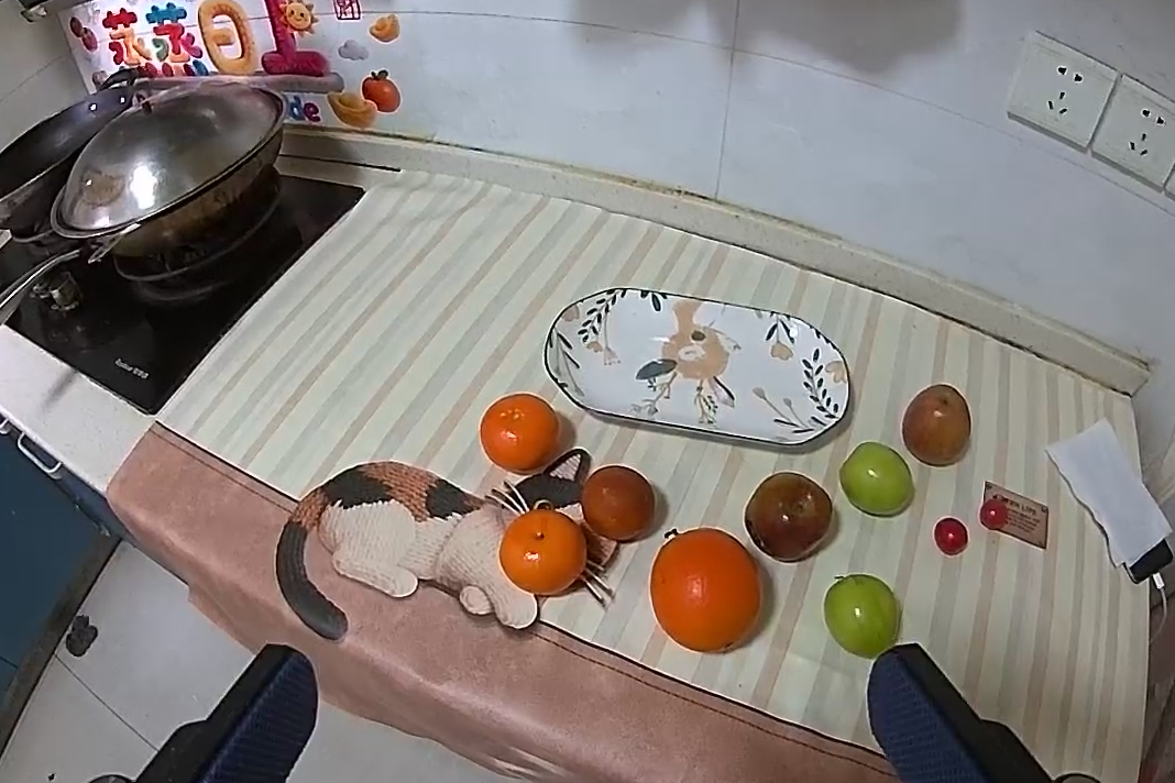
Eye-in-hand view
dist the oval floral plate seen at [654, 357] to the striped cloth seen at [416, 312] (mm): 250
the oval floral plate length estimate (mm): 280
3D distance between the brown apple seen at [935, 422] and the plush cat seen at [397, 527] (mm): 461
